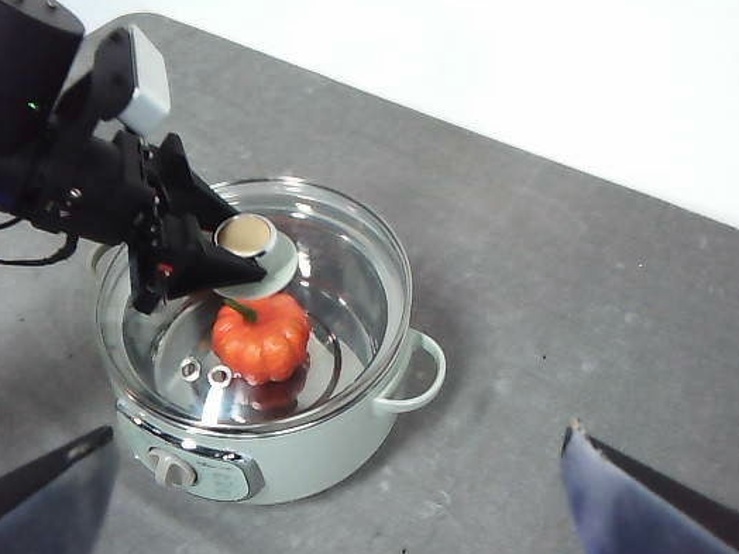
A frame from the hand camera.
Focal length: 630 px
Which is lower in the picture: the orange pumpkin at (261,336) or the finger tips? The finger tips.
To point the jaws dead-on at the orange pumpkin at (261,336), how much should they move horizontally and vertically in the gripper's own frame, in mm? 64 millimeters to the left; 122 millimeters down.
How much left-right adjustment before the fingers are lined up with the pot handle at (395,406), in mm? 38 millimeters to the right.
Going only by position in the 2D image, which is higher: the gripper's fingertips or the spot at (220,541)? The gripper's fingertips.
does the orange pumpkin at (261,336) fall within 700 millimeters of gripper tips Yes.
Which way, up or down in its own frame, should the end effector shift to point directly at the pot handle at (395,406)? Down.
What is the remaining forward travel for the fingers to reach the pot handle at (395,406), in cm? Approximately 28.3 centimeters.
